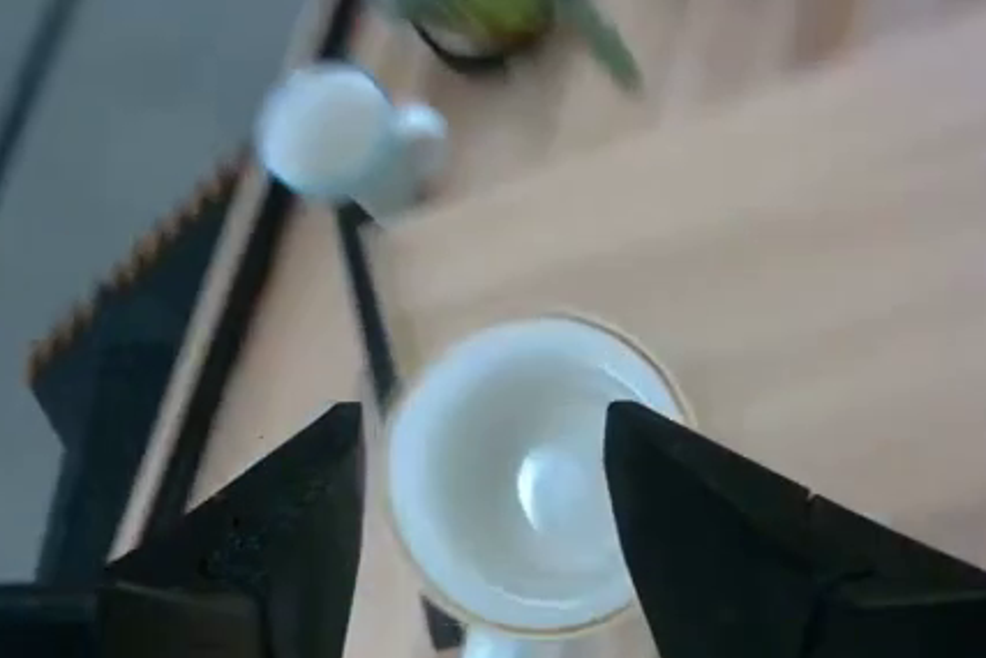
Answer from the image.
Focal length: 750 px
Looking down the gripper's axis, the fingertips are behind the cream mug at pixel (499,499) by 0.086 metres.
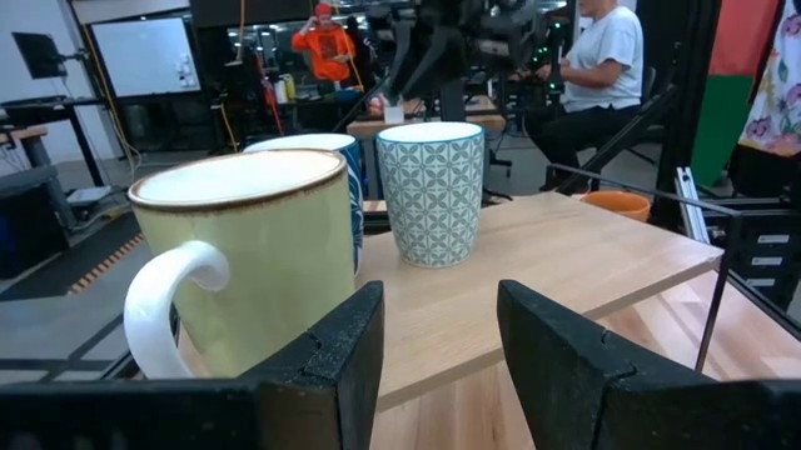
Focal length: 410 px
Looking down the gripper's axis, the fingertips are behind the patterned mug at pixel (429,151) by 0.194 metres.
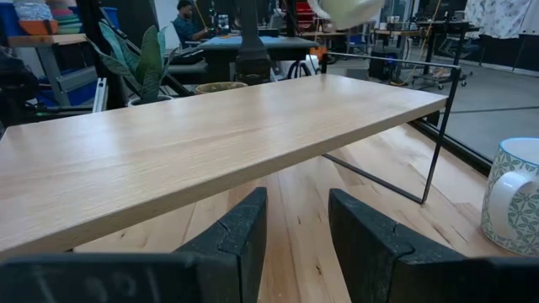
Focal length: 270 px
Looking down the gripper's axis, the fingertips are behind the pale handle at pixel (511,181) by 0.157 metres.
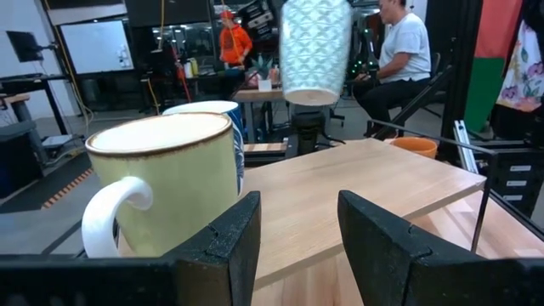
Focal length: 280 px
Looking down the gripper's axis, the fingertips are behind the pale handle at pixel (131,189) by 0.034 metres.
